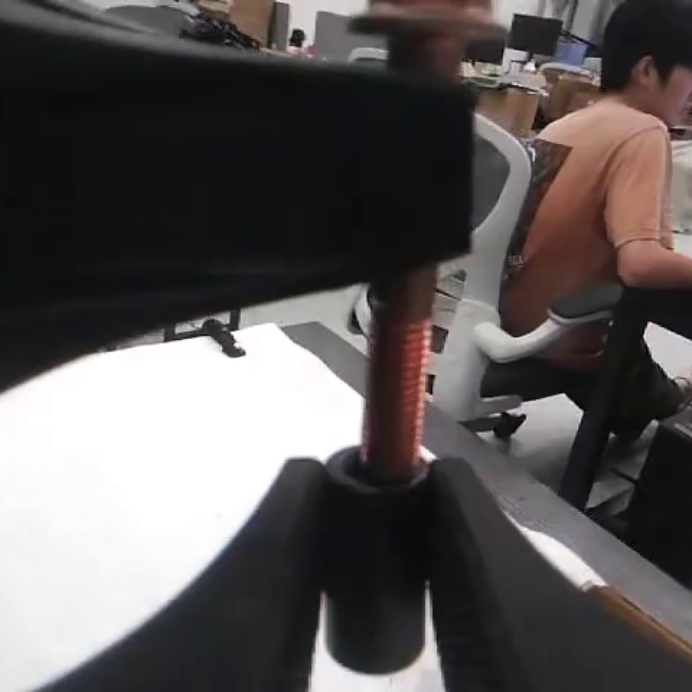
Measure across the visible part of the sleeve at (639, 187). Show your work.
Physical size ≈ 11.2 cm
Edge pixels: (605, 186), (664, 189)
Apparent size = sqrt((664 - 605)^2 + (189 - 186)^2) = 59 px
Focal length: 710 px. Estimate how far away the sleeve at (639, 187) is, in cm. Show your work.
Distance = focal length * physical size / apparent size = 710 * 11.2 / 59 = 134.8 cm
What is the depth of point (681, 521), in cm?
157.5
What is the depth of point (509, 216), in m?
1.354
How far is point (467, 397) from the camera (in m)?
1.514
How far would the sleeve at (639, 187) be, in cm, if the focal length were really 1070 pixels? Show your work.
Distance = focal length * physical size / apparent size = 1070 * 11.2 / 59 = 203.1 cm
